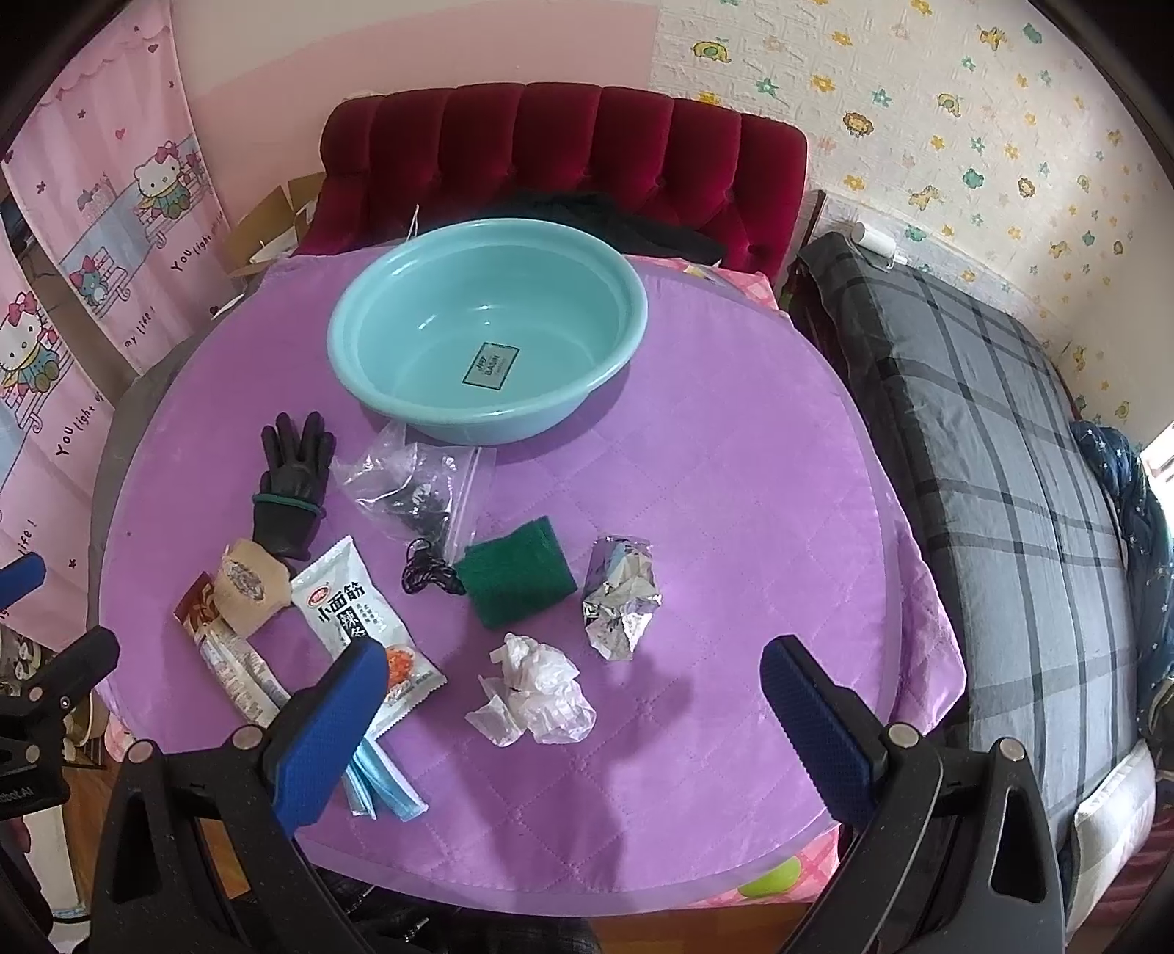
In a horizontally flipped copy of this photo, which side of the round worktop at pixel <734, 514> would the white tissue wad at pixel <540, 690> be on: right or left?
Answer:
right
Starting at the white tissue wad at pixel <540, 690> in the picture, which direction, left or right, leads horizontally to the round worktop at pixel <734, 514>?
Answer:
right
